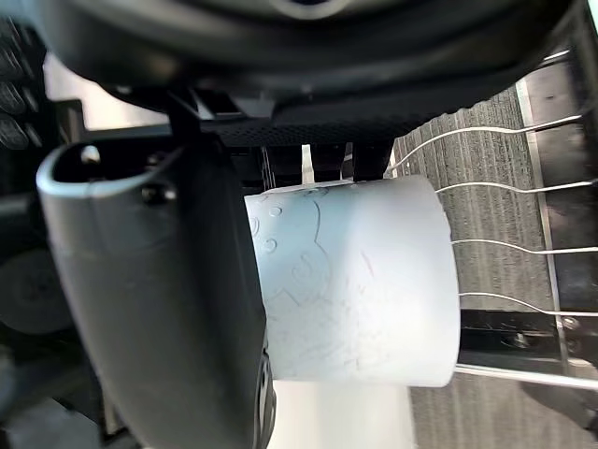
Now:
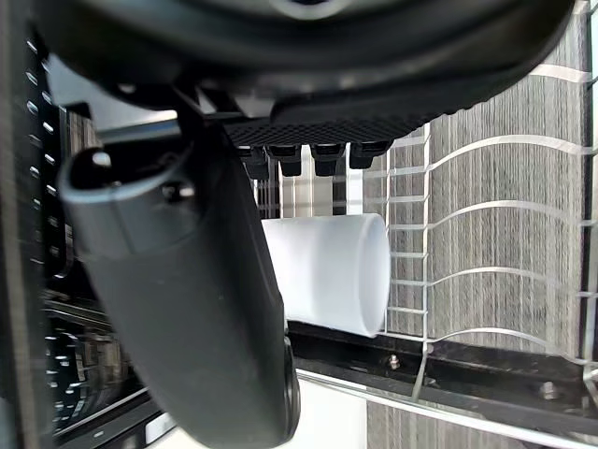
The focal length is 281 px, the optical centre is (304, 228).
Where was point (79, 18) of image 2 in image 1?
on the gripper
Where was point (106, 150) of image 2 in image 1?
on the gripper
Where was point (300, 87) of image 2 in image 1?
on the gripper
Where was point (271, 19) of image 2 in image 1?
on the gripper
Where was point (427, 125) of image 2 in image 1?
hidden
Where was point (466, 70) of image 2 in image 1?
on the gripper
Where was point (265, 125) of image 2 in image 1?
on the gripper
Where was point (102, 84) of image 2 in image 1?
on the gripper
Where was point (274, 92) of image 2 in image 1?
on the gripper
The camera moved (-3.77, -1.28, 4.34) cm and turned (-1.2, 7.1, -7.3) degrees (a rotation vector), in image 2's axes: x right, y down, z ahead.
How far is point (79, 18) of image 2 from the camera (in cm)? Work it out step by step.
Same point in image 1: it moves with the camera, so can't triangulate
Depth by eye ≈ 3.9 cm
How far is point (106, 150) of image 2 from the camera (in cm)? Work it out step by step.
Same point in image 1: it moves with the camera, so can't triangulate
Depth by eye ≈ 4.8 cm
